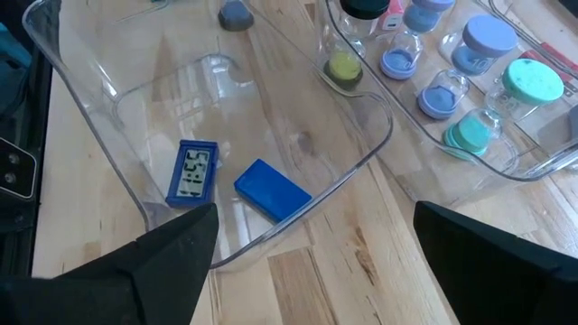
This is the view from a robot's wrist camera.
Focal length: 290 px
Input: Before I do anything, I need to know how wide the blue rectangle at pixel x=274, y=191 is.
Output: 3.7 cm
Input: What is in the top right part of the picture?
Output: It is a clear bin holding small clear bottles with coloured caps.
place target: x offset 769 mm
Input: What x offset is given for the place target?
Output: 769 mm
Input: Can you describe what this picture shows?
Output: Black gripper fingers are over a wooden surface with clear plastic bins holding small blue items and little capped bottles.
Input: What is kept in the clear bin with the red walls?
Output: The bins' walls are colourless, not red.
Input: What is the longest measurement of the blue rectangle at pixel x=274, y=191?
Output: 5.7 cm
